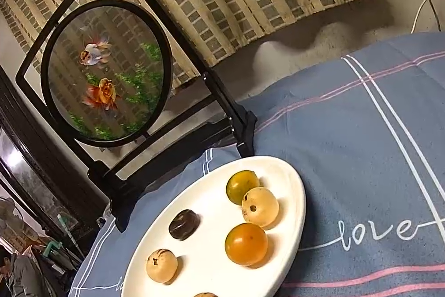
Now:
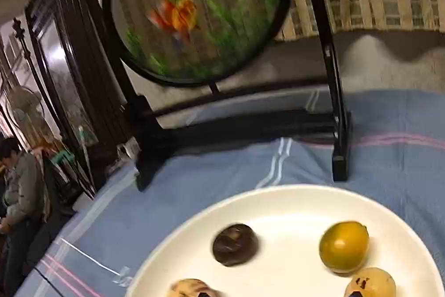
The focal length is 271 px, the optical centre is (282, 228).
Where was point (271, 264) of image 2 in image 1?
[209, 225]
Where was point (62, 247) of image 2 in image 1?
[75, 293]
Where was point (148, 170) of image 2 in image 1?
[123, 215]
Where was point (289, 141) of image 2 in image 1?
[211, 149]
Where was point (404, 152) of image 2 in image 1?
[287, 119]
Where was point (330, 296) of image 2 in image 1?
hidden
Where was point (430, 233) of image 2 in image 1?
[304, 158]
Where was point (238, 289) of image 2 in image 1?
[192, 249]
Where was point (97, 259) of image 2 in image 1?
[103, 286]
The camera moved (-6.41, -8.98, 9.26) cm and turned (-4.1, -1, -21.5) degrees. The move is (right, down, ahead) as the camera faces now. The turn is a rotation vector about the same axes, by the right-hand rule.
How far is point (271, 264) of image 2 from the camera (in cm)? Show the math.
Match in image 1: (209, 225)
Lens distortion: small
Without the rotation = (209, 225) rotated by (4.1, 1, 21.5) degrees = (223, 180)
Disparity in y = 180 - 264 = -84 px
Pixels from centre = 180 - 228 = -48 px
Depth = (focal length * move down - pixels from centre * move ahead) / disparity = (271 * (-8.98) - (-48) * 9.26) / (-84) = (-2433.58 - (-444.48)) / (-84) = -1989.1 / (-84) = 23.7 cm
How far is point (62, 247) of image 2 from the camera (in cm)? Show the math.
Match in image 1: (75, 293)
Lens distortion: too large to triangulate
Depth: about 33.8 cm
